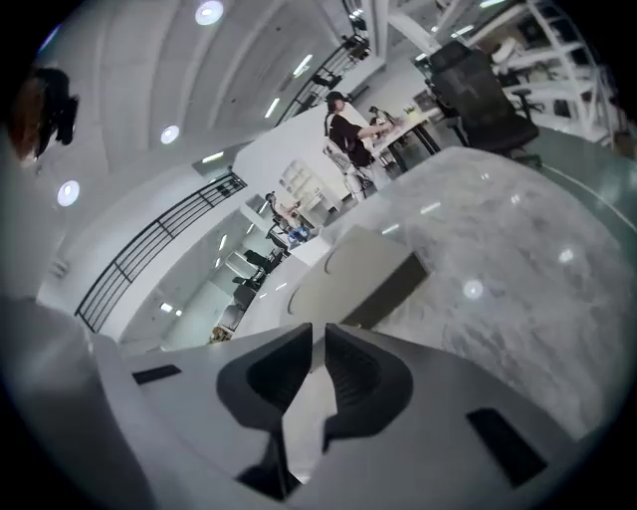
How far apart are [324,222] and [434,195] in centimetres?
417.0

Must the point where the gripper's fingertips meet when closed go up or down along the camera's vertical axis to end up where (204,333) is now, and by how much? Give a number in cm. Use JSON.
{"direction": "down", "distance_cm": 403.8}

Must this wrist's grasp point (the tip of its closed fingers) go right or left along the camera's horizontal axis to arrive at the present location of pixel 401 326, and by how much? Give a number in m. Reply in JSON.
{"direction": "right", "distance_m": 0.106}

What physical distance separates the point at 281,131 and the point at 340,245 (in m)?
4.388

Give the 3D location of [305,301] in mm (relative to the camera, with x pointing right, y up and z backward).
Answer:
(-27, -94, -272)

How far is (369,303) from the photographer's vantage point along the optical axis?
16.9 cm

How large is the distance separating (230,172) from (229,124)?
2777 millimetres

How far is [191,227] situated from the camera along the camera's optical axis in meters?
3.186

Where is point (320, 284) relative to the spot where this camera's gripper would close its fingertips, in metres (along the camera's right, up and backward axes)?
(0.010, -0.008, -0.162)

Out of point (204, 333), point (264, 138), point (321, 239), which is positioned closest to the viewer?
point (321, 239)

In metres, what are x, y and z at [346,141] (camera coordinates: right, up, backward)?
(0.261, 1.039, -1.234)

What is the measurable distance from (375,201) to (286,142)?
4141 mm

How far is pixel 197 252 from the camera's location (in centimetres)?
393.0

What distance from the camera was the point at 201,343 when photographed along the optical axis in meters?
5.572

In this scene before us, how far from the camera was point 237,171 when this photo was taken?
447.9 centimetres

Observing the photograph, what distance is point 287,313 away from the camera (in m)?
0.288

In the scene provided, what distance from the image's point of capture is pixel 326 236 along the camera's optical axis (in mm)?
470

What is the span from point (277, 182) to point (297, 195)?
29.62 inches

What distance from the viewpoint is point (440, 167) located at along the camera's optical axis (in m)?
0.282

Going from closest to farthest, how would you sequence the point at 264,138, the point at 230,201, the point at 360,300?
1. the point at 360,300
2. the point at 264,138
3. the point at 230,201

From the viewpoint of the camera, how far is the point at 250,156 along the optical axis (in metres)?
3.936

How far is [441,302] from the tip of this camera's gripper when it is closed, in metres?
0.148

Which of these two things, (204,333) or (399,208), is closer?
(399,208)

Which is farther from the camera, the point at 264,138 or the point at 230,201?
the point at 230,201

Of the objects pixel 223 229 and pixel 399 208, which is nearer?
pixel 399 208

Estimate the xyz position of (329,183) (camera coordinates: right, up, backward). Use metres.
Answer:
(0.289, 1.850, -3.917)

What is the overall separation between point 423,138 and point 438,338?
1957mm
